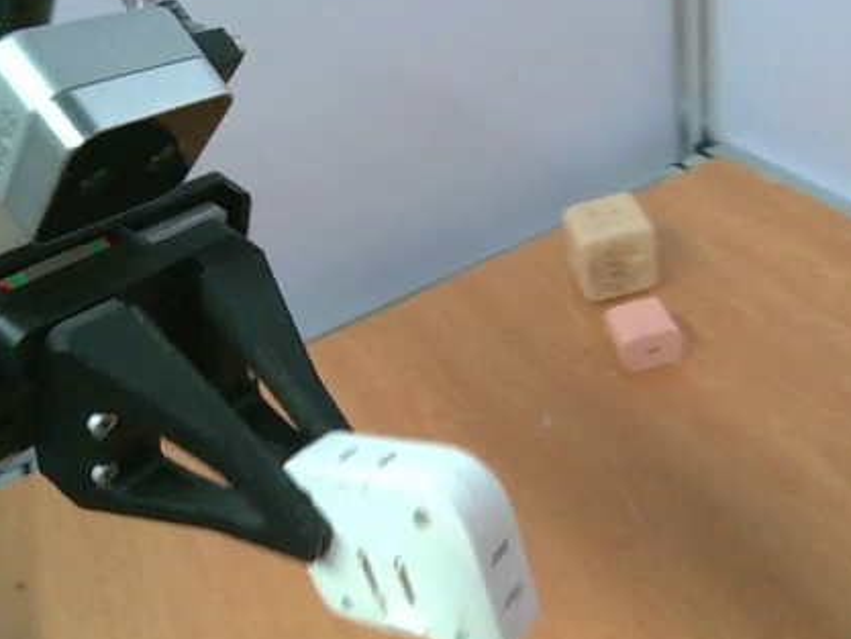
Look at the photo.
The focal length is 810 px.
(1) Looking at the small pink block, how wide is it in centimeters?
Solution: 4.3
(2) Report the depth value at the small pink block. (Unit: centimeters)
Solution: 53.3
